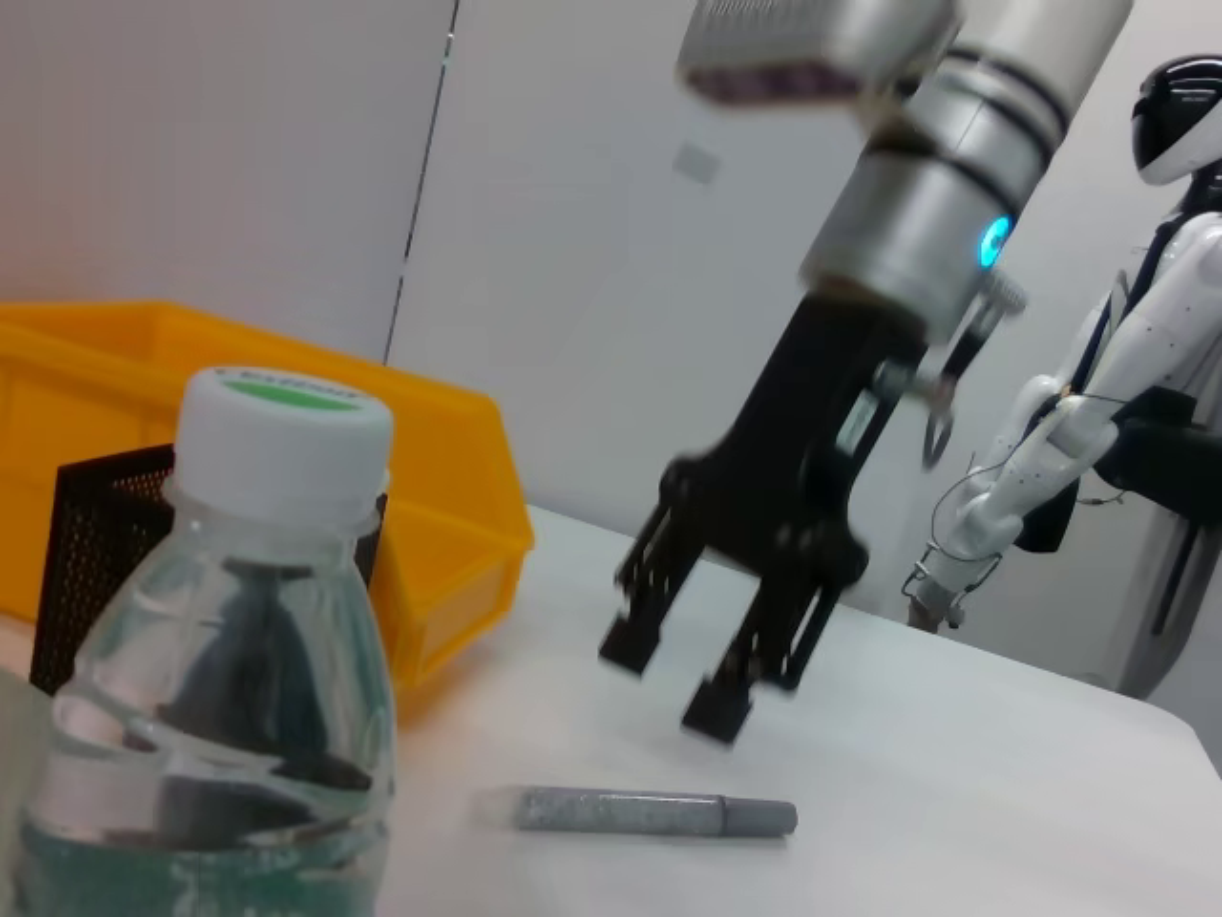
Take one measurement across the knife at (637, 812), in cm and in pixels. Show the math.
Actual size ~ 12.5 cm
Edge pixels: (477, 806), (796, 819)
Size in pixels = sqrt((796 - 477)**2 + (819 - 806)**2) = 319 px
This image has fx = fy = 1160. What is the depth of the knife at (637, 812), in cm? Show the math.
Depth = focal length * actual size / size in pixels = 1160 * 12.5 / 319 = 45.5 cm
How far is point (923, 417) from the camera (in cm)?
77.7
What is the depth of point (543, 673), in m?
0.546
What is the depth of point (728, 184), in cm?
79.1
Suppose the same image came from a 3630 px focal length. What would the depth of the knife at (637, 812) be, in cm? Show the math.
Depth = focal length * actual size / size in pixels = 3630 * 12.5 / 319 = 142.2 cm
